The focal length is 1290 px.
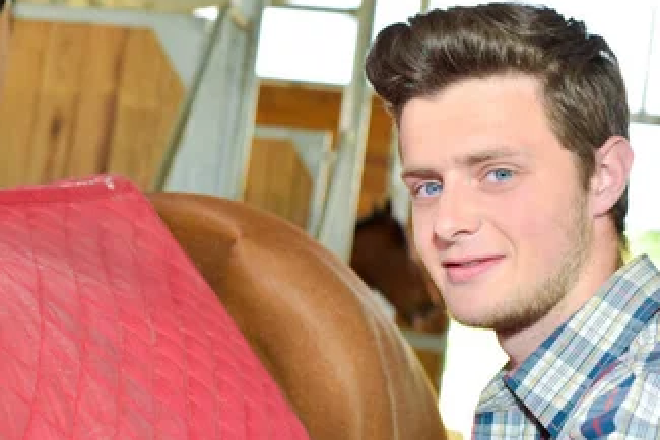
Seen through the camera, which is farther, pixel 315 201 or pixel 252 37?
pixel 315 201

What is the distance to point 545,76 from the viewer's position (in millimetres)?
1044

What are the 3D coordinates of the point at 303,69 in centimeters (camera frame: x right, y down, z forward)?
(-22, -126, 1088)

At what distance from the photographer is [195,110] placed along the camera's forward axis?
9.86 ft

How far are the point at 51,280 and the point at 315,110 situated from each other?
31.8 feet

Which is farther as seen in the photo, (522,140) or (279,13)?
(279,13)

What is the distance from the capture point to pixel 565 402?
1041mm

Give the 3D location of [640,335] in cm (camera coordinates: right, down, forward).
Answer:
(22, 8, 95)

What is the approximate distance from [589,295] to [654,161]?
32.1ft

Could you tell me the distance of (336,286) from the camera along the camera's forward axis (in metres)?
1.54

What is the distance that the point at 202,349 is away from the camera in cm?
116

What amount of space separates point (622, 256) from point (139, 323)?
0.42 meters

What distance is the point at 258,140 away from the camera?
565 centimetres

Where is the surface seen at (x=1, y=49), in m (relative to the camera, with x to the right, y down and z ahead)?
(-0.71, -0.37, 2.74)

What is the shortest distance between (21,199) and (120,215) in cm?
14

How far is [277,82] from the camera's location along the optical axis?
426 inches

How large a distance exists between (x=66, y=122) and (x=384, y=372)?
6.91 feet

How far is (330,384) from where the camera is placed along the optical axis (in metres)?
1.47

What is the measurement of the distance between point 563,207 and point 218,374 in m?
0.34

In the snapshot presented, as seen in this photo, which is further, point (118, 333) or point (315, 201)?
point (315, 201)

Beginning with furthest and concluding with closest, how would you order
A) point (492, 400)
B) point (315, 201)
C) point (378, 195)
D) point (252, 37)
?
1. point (378, 195)
2. point (315, 201)
3. point (252, 37)
4. point (492, 400)

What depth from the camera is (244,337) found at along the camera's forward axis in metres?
1.41

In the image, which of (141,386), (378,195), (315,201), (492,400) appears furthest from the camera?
(378,195)
